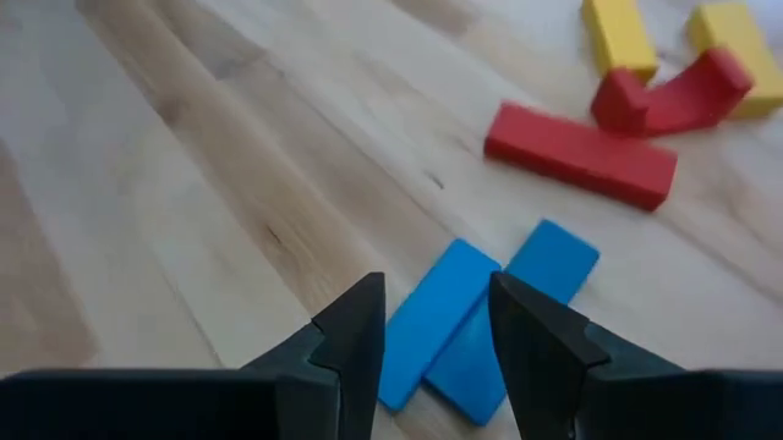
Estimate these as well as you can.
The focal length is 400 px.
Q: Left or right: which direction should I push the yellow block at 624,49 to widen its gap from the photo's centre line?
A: right
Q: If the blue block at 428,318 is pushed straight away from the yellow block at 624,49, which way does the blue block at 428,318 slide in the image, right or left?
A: left
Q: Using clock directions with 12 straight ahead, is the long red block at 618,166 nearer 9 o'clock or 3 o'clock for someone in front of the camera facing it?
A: 9 o'clock
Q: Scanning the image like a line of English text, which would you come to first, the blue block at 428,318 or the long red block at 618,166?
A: the blue block
